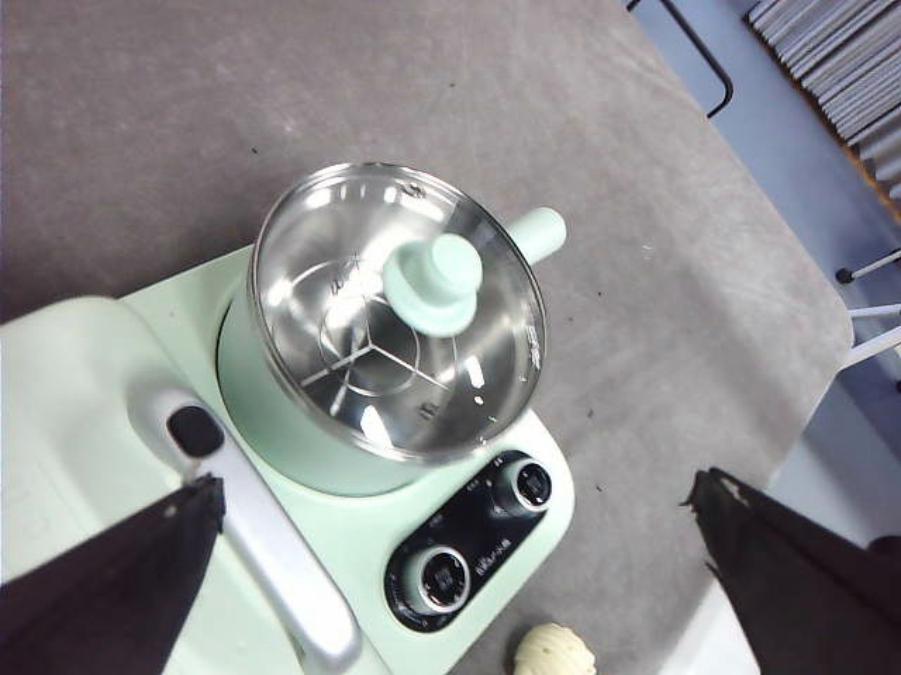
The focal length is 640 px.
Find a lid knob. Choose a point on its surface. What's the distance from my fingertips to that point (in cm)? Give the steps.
Where the fingertips would meet: at (466, 491), depth: about 12.3 cm
Lid knob: at (430, 277), depth: about 28.1 cm
Forward = object depth - fingertip depth = 28.1 - 12.3 = 15.8 cm
Right of the fingertips: about -1.5 cm
Down from the fingertips: about -5.6 cm
Distance = sqrt(forward^2 + right^2 + down^2) = sqrt(15.8^2 + (-1.5)^2 + (-5.6)^2) = 16.8 cm
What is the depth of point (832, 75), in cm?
302.0
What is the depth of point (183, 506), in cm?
10.7
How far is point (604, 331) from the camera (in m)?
0.590
